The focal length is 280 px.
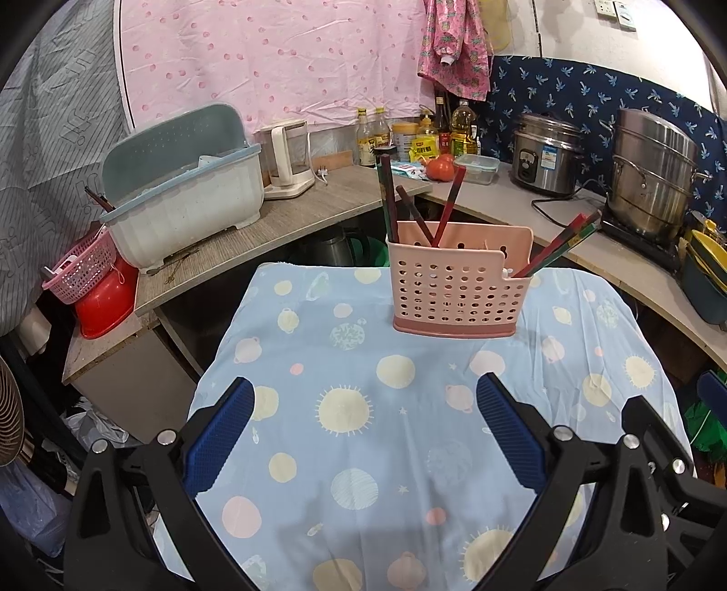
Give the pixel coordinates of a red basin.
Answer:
[104,300]

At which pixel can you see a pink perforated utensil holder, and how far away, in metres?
(458, 291), 0.334 metres

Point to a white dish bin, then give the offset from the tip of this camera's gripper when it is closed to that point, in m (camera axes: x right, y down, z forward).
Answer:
[186,208], offset (-0.376, -0.220, 0.360)

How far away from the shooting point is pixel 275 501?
8.83 inches

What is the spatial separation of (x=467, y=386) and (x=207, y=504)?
1.129 ft

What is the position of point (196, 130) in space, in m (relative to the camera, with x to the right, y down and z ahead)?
(-0.449, -0.444, 0.554)

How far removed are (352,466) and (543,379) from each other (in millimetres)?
262

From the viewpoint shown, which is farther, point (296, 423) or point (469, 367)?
point (469, 367)

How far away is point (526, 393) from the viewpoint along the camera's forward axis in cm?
29.2

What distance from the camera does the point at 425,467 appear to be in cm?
24.8

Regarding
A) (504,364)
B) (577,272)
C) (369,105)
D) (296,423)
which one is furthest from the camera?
(369,105)

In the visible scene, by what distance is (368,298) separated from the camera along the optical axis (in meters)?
0.46

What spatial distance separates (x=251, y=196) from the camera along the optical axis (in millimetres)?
582

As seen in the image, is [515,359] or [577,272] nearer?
[515,359]

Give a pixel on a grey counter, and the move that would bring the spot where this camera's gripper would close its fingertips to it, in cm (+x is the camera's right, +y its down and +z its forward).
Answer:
[290, 213], offset (-17.9, -23.6, 52.5)

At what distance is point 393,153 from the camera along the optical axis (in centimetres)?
95.5

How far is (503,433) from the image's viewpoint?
82mm

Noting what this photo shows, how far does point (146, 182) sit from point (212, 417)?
841 mm

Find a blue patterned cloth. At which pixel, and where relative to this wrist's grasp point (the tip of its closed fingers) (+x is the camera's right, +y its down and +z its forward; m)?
[363, 436], offset (0.001, 0.122, 0.155)

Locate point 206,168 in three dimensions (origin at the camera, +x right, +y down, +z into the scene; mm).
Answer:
(-323, -261, 465)

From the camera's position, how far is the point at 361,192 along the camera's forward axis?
726 mm

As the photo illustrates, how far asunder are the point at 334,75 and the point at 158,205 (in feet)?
2.43

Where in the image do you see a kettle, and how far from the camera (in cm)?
[286,159], 68.6 cm
